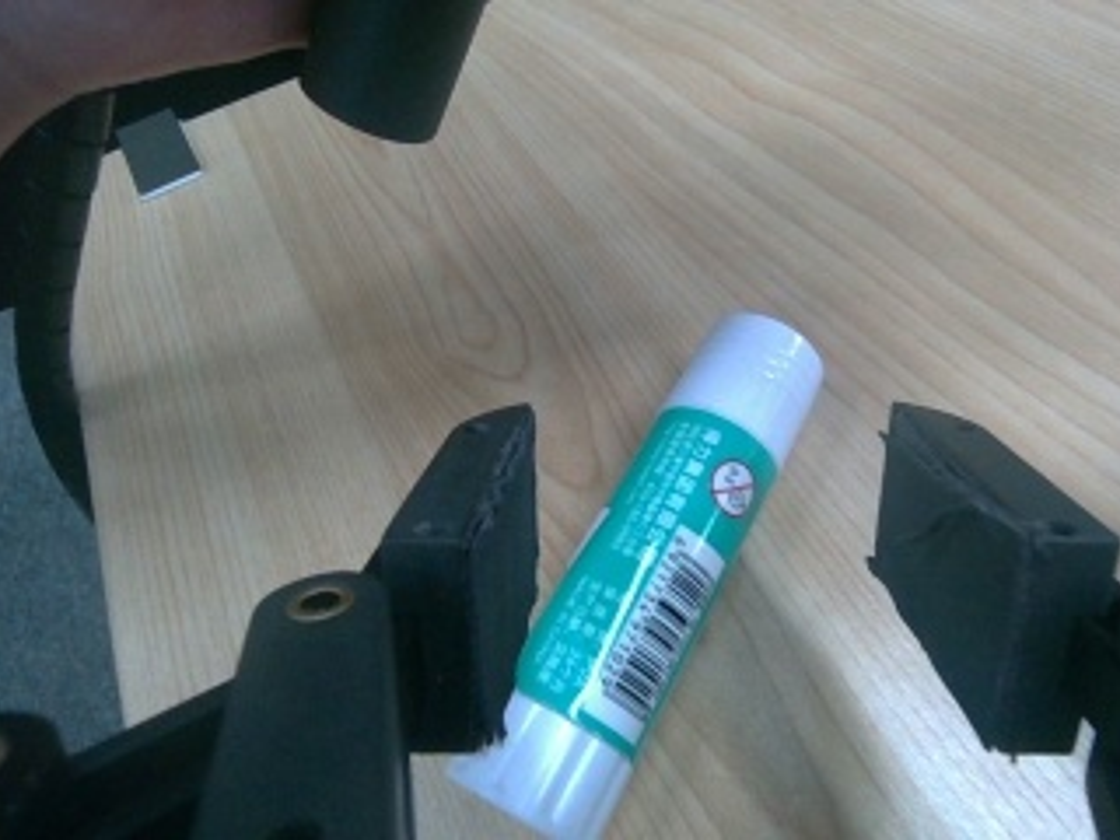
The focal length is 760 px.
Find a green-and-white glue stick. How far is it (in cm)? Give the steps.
Position in the image: (617, 624)
Endpoints: (590, 536), (708, 605)
Size in pixels = sqrt((708 - 590)^2 + (605 - 536)^2) = 137 px
Real size ≈ 2.3 cm
Depth = focal length * real size / size in pixels = 760 * 2.3 / 137 = 12.8 cm
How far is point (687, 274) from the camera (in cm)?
19.4
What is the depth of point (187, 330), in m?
0.205
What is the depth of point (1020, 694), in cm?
7.2
